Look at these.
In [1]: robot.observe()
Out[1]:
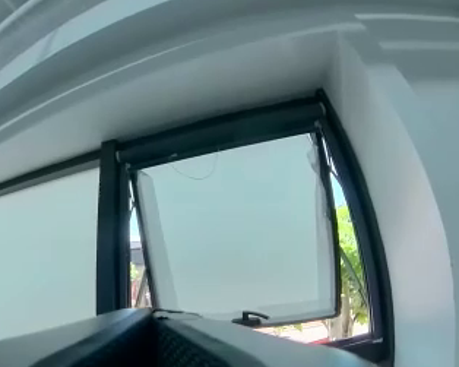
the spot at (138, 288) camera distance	816 mm
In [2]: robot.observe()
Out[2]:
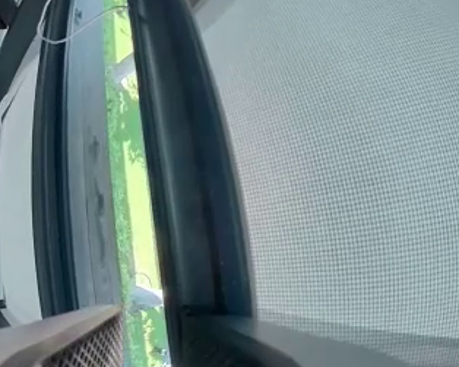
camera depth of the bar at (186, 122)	131 mm
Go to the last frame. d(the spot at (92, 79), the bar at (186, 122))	300 mm
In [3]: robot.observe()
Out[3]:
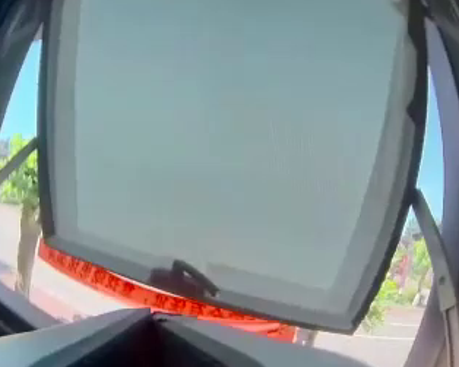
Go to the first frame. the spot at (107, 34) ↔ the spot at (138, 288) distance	1041 mm
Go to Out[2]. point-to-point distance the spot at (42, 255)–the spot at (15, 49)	761 mm
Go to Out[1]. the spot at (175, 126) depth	936 mm
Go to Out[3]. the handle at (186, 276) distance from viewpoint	437 mm
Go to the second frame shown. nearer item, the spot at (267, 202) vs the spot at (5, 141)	the spot at (267, 202)
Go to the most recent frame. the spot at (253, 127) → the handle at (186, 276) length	324 mm
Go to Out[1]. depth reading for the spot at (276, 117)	872 mm
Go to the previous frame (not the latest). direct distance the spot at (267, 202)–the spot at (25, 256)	657 mm
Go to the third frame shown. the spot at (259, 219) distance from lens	432 mm
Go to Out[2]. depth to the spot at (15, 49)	436 mm
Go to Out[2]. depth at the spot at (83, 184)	251 mm
